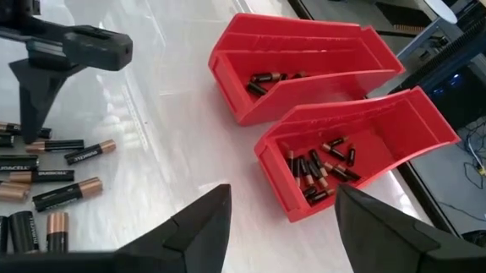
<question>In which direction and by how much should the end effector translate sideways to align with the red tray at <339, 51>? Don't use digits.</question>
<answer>right thirteen centimetres</answer>
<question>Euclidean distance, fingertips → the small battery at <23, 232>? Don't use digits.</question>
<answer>twenty-one centimetres</answer>
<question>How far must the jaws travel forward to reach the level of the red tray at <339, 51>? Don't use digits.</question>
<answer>forty-one centimetres</answer>
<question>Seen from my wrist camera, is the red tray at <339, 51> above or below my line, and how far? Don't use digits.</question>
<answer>up five centimetres</answer>
